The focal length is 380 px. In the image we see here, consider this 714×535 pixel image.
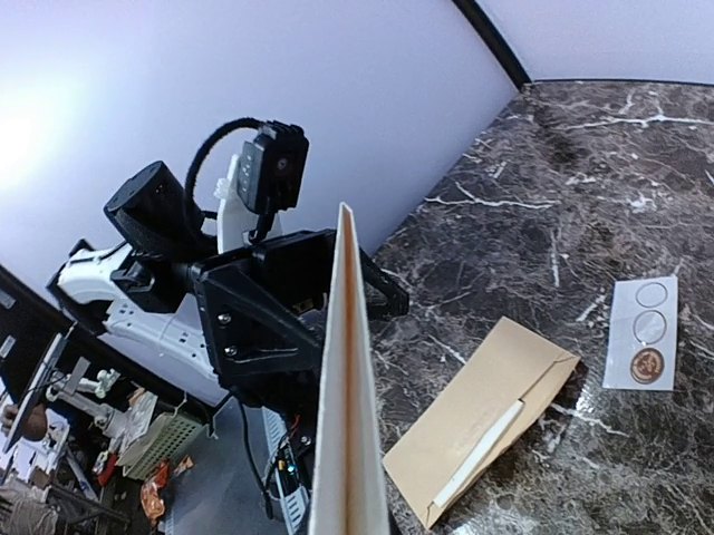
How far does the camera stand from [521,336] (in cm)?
37.2

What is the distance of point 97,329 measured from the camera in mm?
468

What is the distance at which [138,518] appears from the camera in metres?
2.459

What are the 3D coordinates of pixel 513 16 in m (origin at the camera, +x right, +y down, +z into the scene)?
(0.322, -0.487, 0.578)

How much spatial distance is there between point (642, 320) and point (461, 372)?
0.202 m

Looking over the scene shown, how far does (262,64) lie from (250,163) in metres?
0.468

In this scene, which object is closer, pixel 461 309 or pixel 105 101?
pixel 461 309

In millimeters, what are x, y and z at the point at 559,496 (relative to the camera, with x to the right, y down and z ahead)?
(176, 188, 243)

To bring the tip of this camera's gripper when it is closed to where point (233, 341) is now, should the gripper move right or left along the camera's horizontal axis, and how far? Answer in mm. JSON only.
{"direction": "left", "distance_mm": 68}

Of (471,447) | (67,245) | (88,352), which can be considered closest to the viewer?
(471,447)

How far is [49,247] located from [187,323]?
13.49 inches

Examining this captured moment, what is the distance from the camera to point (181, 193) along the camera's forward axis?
0.273 m

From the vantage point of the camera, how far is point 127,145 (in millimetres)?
553

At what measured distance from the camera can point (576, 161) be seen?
457 millimetres

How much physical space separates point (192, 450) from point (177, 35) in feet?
2.721

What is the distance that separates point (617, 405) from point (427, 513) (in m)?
0.204

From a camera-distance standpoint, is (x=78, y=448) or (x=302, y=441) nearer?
(x=302, y=441)

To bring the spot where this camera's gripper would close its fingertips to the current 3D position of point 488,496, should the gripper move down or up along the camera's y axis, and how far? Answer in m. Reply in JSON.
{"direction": "down", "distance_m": 0.155}

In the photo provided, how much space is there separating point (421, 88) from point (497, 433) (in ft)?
2.024

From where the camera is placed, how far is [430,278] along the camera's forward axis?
55.1cm

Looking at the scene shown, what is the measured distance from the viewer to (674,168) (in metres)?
0.320

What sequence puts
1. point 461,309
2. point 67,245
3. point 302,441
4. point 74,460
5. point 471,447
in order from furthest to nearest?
point 74,460, point 67,245, point 302,441, point 461,309, point 471,447

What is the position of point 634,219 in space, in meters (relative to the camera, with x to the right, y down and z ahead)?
(0.318, -0.055, 0.338)

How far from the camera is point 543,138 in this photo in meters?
0.539

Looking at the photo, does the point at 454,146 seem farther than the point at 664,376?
Yes

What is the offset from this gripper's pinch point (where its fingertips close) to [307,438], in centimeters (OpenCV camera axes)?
(-5.5, 18.5, 40.2)

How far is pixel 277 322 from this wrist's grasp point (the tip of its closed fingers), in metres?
0.118
